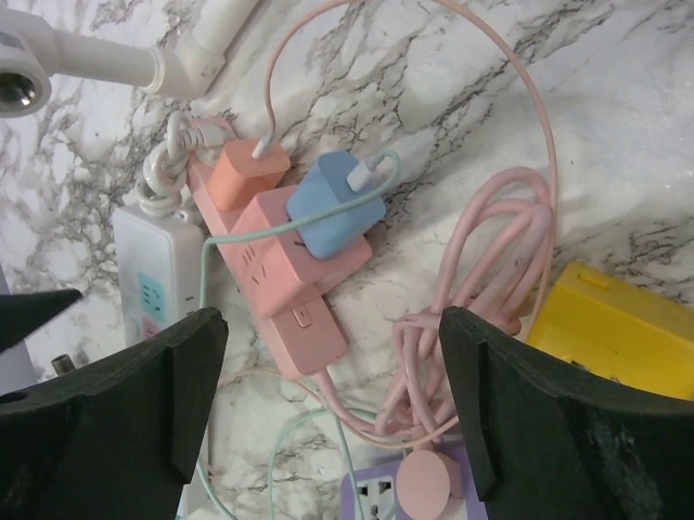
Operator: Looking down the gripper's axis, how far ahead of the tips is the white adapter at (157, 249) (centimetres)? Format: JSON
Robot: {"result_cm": 12}
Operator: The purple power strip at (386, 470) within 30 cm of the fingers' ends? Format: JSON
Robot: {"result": true}
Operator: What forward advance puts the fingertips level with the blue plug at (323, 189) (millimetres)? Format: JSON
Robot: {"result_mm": 89}
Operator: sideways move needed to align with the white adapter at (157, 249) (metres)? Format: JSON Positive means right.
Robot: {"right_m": -0.13}
